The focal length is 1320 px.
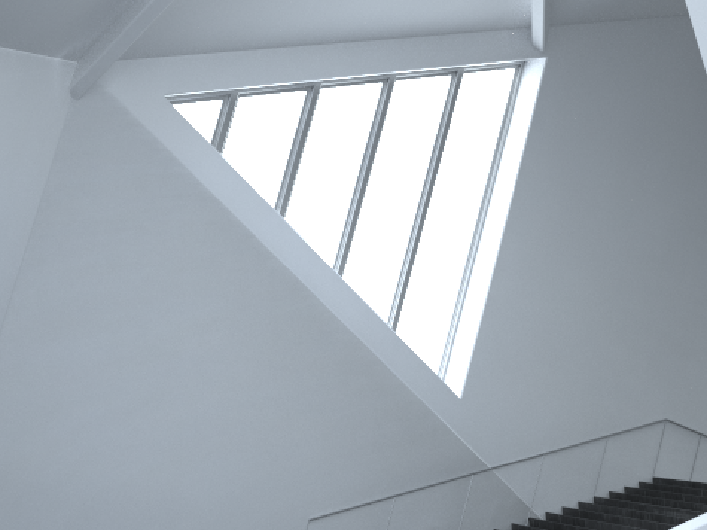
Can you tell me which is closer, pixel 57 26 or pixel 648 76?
pixel 57 26

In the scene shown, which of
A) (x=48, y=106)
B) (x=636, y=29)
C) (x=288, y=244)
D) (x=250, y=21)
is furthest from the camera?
(x=636, y=29)

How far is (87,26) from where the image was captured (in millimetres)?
15814

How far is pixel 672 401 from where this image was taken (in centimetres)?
2421

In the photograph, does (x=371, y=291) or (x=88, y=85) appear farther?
(x=371, y=291)

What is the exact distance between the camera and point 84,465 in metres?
16.9

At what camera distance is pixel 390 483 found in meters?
20.0

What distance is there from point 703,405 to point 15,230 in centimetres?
1417

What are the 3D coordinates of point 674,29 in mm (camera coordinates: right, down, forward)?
(5862, -4295, 24051)

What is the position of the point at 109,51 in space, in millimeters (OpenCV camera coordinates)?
(-2882, -2521, 16146)

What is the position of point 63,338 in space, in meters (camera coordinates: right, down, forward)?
(-3.60, 0.93, 16.72)

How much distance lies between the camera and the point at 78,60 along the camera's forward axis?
16.7m

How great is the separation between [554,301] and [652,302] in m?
2.61

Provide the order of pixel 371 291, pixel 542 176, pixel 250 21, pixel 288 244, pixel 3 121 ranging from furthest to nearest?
pixel 542 176, pixel 371 291, pixel 288 244, pixel 250 21, pixel 3 121

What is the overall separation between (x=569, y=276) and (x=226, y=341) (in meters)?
6.92

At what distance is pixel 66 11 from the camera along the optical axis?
15.1m

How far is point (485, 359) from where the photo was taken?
2123 centimetres

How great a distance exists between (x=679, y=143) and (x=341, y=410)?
29.4 ft

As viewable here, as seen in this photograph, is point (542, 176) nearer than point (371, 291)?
No

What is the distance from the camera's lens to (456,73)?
21.5m

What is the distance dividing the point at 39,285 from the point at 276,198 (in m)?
4.13

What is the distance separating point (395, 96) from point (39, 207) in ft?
21.2

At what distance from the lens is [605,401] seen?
23.0 metres
